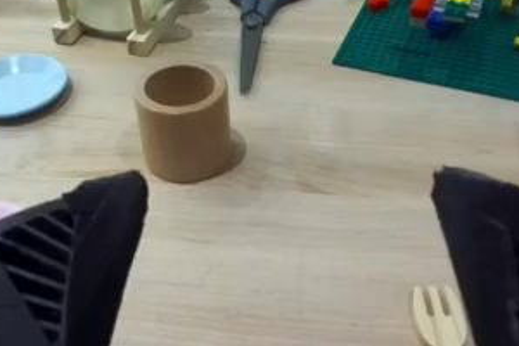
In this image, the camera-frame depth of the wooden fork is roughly 31.4 cm.
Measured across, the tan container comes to 5.6 cm.
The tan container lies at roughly 37.5 cm from the camera.
